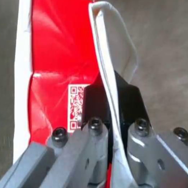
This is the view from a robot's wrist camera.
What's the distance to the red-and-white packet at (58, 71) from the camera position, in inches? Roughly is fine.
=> 6 in or so.
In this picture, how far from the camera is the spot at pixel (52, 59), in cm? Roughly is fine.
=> Roughly 15 cm.
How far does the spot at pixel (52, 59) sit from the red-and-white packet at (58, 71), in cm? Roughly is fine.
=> Roughly 1 cm.
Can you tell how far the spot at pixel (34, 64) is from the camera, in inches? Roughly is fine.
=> About 6 in.
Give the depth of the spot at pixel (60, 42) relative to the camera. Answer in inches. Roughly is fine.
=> Around 6 in.
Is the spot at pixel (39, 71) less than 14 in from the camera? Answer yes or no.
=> yes
